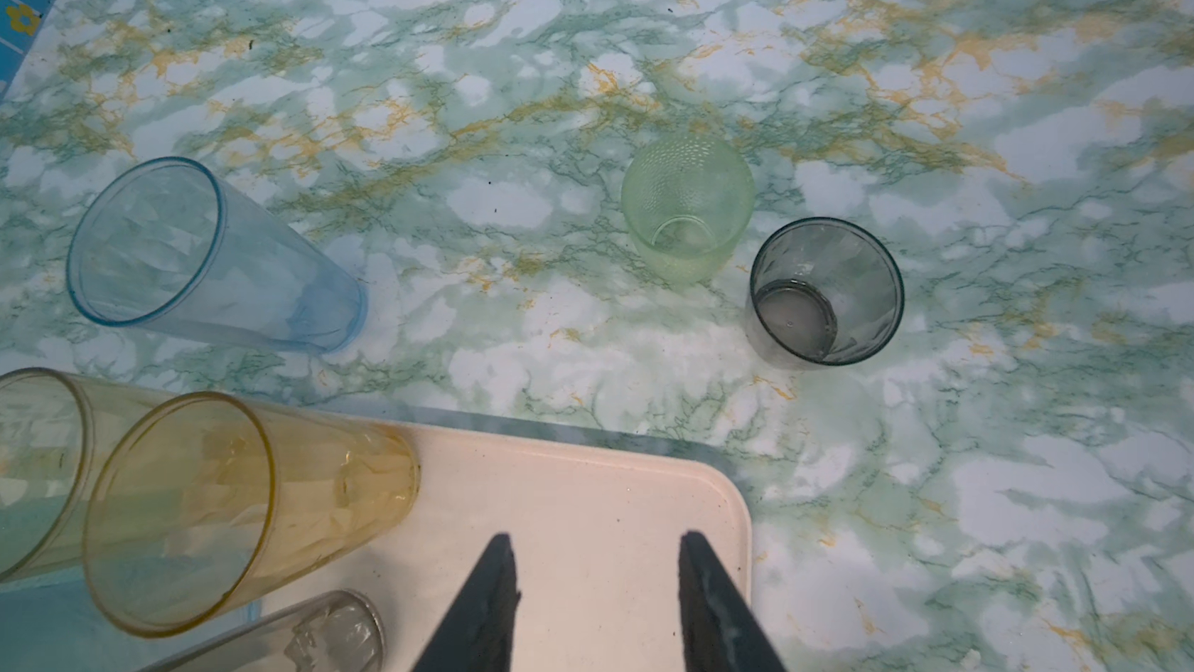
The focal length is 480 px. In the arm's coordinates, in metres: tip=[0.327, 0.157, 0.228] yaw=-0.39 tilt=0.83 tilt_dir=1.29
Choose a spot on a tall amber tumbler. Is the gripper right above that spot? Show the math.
Tall amber tumbler: pixel (308, 465)
Going straight down, the gripper lands at: (624, 507)
Offset right in the picture: about -0.131 m
Offset up in the picture: about 0.019 m
Picture right, in the arm's axes = (cos(yaw), sin(yaw)) = (cos(-0.39), sin(-0.39)) = (0.925, -0.380)
Picture up, in the arm's axes = (-sin(yaw), cos(yaw)) = (0.380, 0.925)
Move = offset right * picture right + offset up * picture up = -0.131 * (0.925, -0.380) + 0.019 * (0.380, 0.925) = (-0.114, 0.067) m
New position = tip + move = (0.327, 0.157) + (-0.114, 0.067) = (0.213, 0.224) m
Length of the move = sqrt((-0.114)^2 + 0.067^2) = 0.132 m
Lined up (within 0.02 m)? 0.132 >= 0.02, so no
